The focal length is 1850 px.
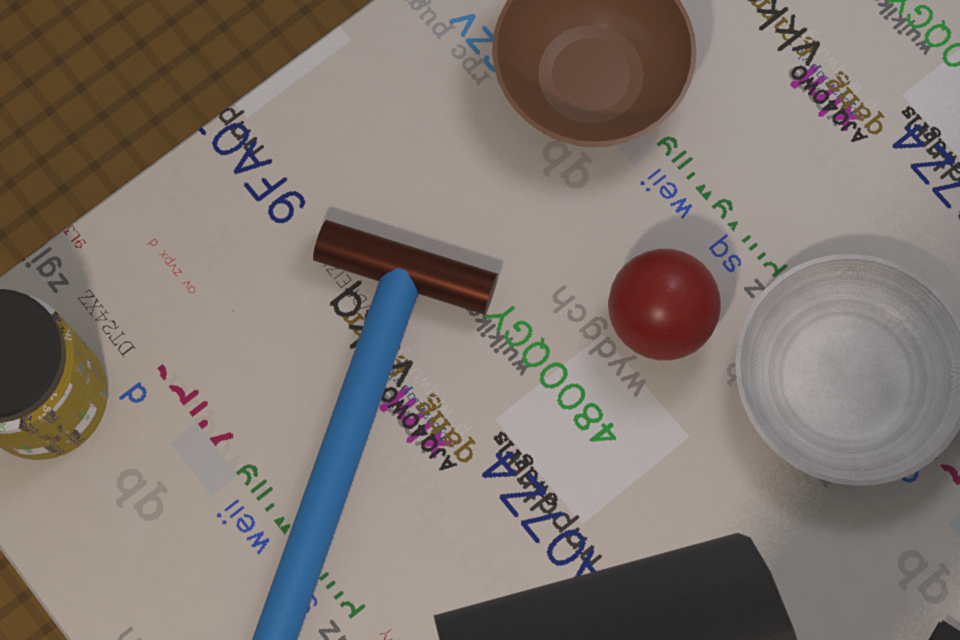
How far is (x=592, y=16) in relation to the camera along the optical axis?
116.8 centimetres

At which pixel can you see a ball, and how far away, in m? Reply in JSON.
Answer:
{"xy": [664, 304], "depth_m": 1.062}

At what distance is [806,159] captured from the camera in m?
1.153

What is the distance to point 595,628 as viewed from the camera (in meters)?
0.462

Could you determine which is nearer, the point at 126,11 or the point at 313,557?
the point at 313,557

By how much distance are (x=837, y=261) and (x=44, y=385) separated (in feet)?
1.536

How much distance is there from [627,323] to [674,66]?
176 mm

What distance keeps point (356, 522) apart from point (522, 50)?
31.1cm

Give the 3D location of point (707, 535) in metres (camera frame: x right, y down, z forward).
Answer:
(0.135, 0.128, 1.095)

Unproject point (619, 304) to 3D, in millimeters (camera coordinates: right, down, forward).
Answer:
(81, -9, 1077)

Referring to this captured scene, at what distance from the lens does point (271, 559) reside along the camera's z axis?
109.3cm

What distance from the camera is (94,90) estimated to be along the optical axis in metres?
1.928

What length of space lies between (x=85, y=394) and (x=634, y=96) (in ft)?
1.262

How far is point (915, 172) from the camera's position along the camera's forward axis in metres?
1.150

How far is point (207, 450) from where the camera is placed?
1.110 metres

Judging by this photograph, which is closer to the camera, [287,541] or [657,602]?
[657,602]

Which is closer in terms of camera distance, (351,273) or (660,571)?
(660,571)

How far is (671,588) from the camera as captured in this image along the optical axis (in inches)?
18.45
